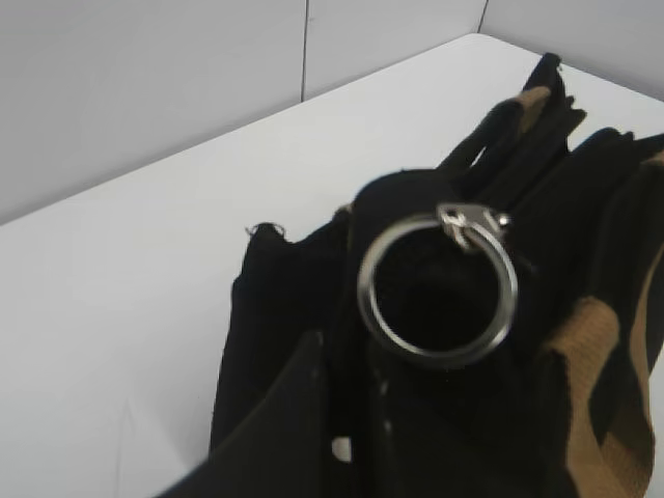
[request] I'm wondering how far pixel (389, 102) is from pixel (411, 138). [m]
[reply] 0.071 metres.
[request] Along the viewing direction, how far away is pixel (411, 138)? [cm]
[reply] 51.0 centimetres.
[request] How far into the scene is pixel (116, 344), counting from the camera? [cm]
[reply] 32.2 centimetres.
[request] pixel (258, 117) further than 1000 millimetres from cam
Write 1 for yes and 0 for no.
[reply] 0
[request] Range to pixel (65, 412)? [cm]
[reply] 28.8 centimetres.
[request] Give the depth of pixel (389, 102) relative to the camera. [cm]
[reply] 55.8 centimetres.
